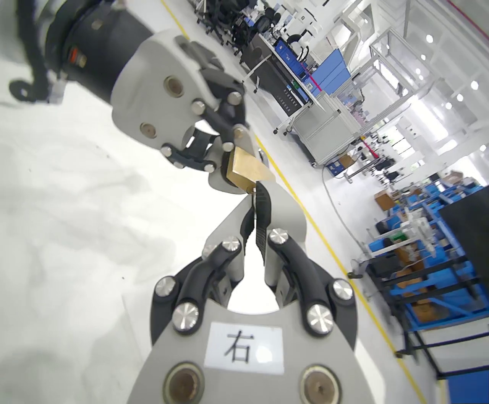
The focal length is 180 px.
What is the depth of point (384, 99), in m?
2.736
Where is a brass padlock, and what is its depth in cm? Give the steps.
Location: (247, 172)
Opposite edges: (237, 187), (259, 160)
Span in pixels = √((259 - 237)² + (187 - 160)²) = 35 px
True span ≈ 3.0 cm
Depth = focal length × true span / span in pixels = 180 × 3.0 / 35 = 15.4 cm
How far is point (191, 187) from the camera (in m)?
0.369
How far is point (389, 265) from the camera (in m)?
1.938
